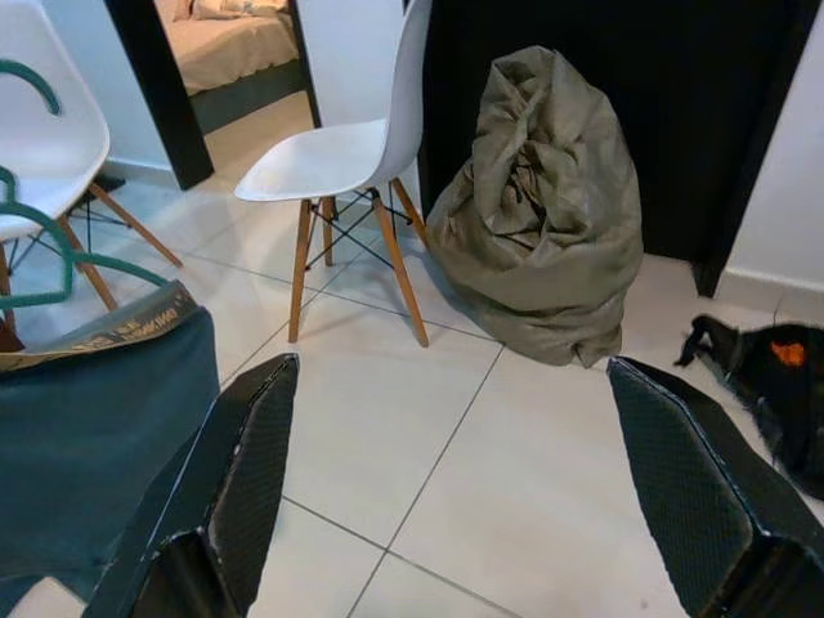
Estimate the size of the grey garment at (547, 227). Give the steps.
Real size ≈ 55.7 cm
Edges: (501, 340), (602, 94)
Size in the image = √((602 − 501)² + (340 − 94)²) = 266 px
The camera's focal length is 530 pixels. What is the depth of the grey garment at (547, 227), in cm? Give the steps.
Distance = focal length × real size / size in the image = 530 × 55.7 / 266 = 111.0 cm
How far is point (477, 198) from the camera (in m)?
1.079
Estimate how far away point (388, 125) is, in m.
0.941
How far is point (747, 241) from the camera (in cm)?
115.3
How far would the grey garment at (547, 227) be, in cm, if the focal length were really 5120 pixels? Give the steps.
Distance = focal length × real size / size in the image = 5120 × 55.7 / 266 = 1072.1 cm
